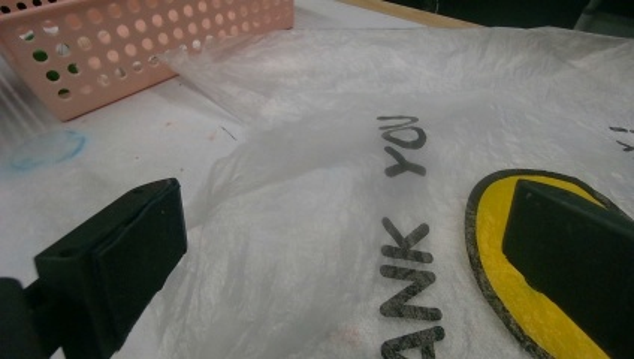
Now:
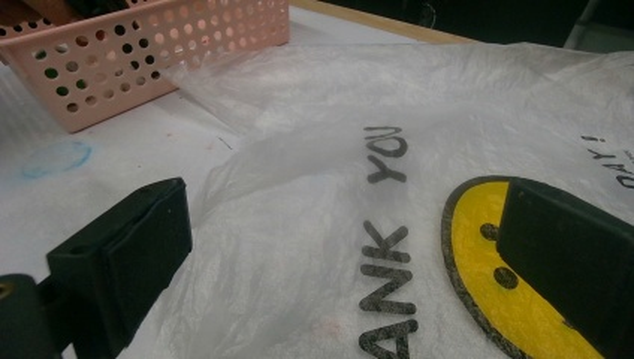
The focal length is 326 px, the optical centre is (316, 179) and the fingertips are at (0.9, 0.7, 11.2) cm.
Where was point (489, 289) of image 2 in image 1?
[520, 293]
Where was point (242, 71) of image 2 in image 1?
[246, 56]
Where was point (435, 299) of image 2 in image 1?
[462, 304]
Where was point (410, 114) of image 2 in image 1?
[426, 103]
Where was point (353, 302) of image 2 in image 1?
[373, 308]
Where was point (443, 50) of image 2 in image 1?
[460, 34]
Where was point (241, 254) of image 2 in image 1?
[251, 254]
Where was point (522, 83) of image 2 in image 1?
[544, 70]
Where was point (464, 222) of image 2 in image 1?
[489, 219]
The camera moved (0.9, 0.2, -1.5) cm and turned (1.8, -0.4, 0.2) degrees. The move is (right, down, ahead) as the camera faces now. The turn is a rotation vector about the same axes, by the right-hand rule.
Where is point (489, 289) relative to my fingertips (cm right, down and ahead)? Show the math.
In image 1: (520, 293)
Lens distortion: small
Corrected for the turn = (520, 293) rotated by (-1.8, 0.4, -0.2) degrees = (526, 304)
Shift in x = 526 - 489 = 37 px
Pixels from centre = 526 - 316 = 210 px
Depth = (focal length * move right - pixels from centre * move ahead) / shift = (326 * 0.9 - 210 * (-1.5)) / 37 = (293.4 - (-315)) / 37 = 608.4 / 37 = 16.4 cm
Right of the camera = (x - centre x) * depth / focal length = (489 - 316) * 16.4 / 326 = 8.7 cm
Down from the camera = (y - centre y) * depth / focal length = (289 - 179) * 16.4 / 326 = 5.5 cm
Offset = (right, down, depth) - fingertips = (8.7, 5.5, 16.4) - (0.9, 0.7, 11.2) = (7.8, 4.8, 5.2) cm
Between the fingers? no
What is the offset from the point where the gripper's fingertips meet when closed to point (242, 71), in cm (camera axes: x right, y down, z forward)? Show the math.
In image 1: (246, 56)
Lens distortion: small
Corrected for the turn = (246, 56) rotated by (-1.8, 0.4, -0.2) degrees = (249, 68)
Shift in x = 249 - 242 = 7 px, too small to triangulate
Depth by eye: about 32.3 cm
Right of the camera = (x - centre x) * depth / focal length = (242 - 316) * 32.3 / 326 = -7.3 cm
Down from the camera = (y - centre y) * depth / focal length = (71 - 179) * 32.3 / 326 = -10.7 cm
Offset = (right, down, depth) - fingertips = (-7.3, -10.7, 32.3) - (0.9, 0.7, 11.2) = (-8.2, -11.4, 21.1) cm
Between the fingers? no
